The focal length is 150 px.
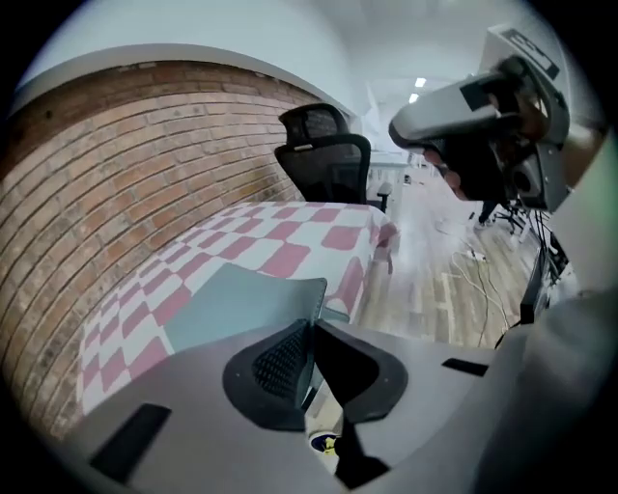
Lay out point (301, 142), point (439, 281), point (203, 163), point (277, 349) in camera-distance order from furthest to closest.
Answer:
point (439, 281) → point (301, 142) → point (203, 163) → point (277, 349)

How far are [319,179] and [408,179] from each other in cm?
385.9

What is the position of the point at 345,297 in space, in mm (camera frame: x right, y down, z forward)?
(46, 62, 175)

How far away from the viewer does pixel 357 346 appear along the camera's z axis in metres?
0.067

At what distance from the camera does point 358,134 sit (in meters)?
0.458

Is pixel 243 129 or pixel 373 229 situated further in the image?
pixel 243 129

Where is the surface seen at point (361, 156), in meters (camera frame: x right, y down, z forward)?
(0.217, -0.375, 0.519)

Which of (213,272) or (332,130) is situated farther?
(332,130)

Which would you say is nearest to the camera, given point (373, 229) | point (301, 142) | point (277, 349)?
point (277, 349)

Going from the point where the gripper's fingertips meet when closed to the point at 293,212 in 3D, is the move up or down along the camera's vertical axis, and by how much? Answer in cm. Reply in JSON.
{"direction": "up", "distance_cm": 15.7}

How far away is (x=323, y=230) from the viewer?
1.004ft

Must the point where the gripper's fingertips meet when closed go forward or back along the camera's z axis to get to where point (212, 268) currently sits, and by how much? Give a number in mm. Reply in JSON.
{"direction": "forward", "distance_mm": 147}

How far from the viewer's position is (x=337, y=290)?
0.180 meters

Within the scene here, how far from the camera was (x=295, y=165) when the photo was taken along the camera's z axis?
0.683 m

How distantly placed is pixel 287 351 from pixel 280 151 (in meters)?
0.825

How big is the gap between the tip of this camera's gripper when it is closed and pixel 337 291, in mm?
75

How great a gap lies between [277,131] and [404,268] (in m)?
1.475

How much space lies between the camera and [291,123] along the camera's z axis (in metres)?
0.519

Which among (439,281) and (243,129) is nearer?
(243,129)

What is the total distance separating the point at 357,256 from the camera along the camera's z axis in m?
0.231

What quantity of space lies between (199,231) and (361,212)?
52.5cm

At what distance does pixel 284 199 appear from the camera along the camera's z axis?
0.941 metres

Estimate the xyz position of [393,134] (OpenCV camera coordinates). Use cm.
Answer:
(6.6, -8.8, 8.6)

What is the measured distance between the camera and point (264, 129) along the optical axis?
0.673m

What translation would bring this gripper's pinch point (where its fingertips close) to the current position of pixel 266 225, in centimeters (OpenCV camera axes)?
(-11.7, -11.5, 26.3)

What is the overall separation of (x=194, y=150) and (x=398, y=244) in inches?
33.03

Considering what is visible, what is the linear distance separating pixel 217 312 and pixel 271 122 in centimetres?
100.7
